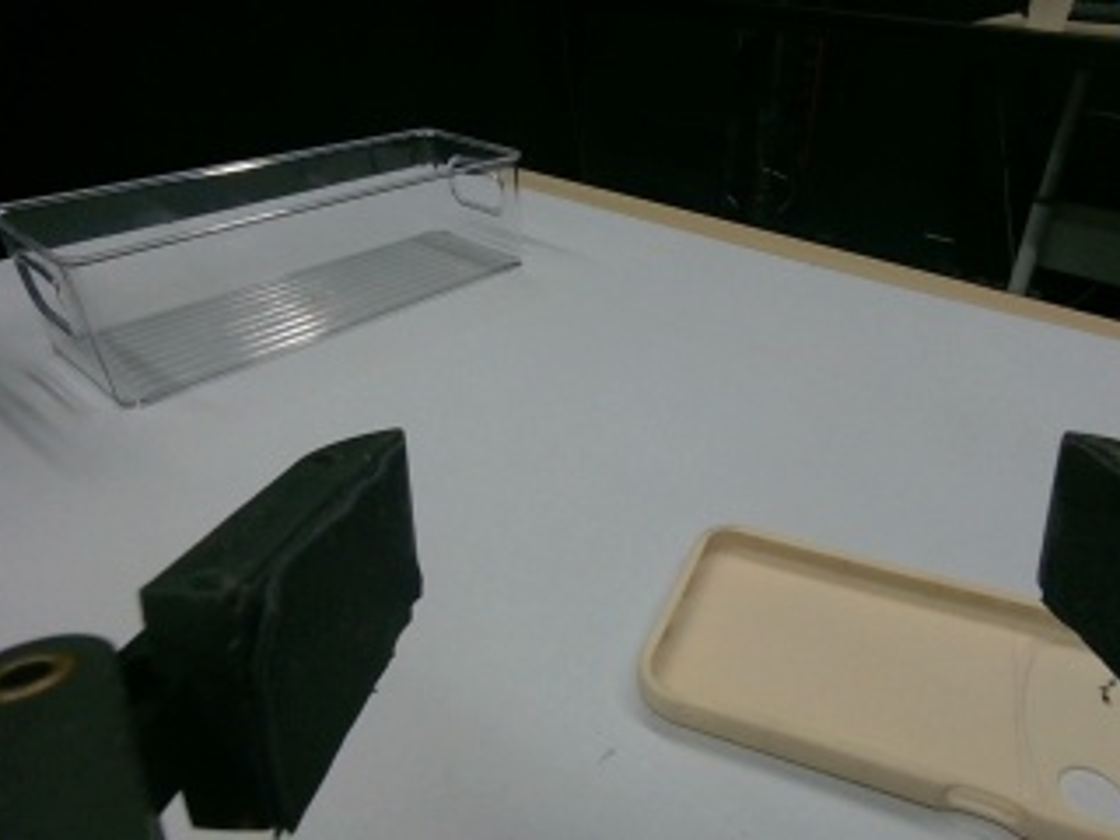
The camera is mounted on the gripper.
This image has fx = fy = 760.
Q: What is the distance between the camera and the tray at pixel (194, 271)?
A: approximately 0.355 metres
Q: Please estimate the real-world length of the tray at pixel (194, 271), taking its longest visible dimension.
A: approximately 0.257 metres
